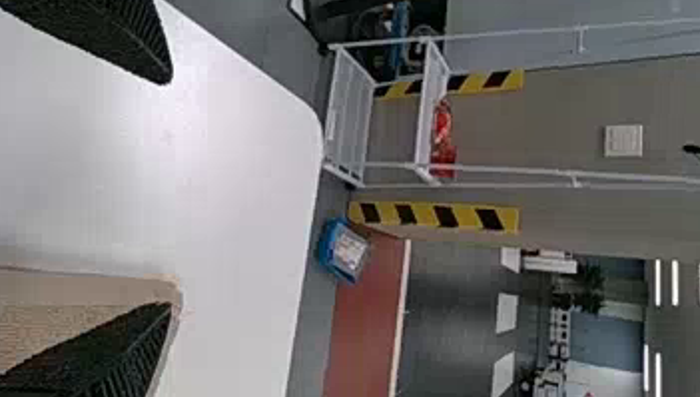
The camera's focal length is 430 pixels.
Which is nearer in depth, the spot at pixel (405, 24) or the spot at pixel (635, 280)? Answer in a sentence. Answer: Of the spot at pixel (635, 280) and the spot at pixel (405, 24), the one nearer the lens is the spot at pixel (405, 24).
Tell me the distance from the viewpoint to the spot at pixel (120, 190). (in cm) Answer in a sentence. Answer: In this image, the depth of the spot at pixel (120, 190) is roughly 27 cm.
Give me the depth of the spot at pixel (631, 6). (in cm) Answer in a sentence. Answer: Measured from the camera, the spot at pixel (631, 6) is 172 cm away.
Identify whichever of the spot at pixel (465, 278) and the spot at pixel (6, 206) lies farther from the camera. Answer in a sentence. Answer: For the spot at pixel (465, 278) versus the spot at pixel (6, 206), the deeper object is the spot at pixel (465, 278).
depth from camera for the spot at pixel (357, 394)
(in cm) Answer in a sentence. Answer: In this image, the depth of the spot at pixel (357, 394) is roughly 239 cm.
